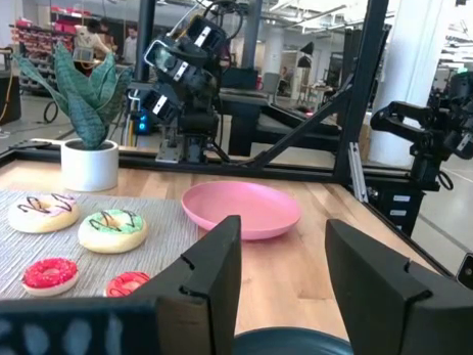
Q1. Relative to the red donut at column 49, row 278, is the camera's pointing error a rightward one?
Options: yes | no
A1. yes

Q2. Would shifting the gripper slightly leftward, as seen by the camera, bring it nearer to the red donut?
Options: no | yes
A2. yes

